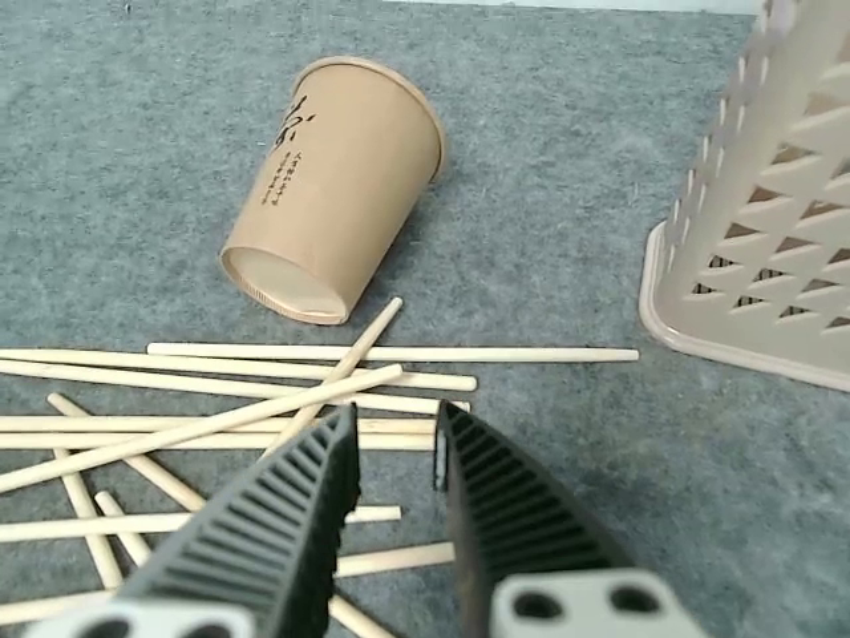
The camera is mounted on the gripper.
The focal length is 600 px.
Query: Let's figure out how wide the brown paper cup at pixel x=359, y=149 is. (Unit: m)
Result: 0.055 metres
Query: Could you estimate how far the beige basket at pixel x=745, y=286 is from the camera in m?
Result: 0.189 metres
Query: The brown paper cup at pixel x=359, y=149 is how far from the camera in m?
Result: 0.213 metres
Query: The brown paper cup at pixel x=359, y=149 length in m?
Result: 0.099 metres
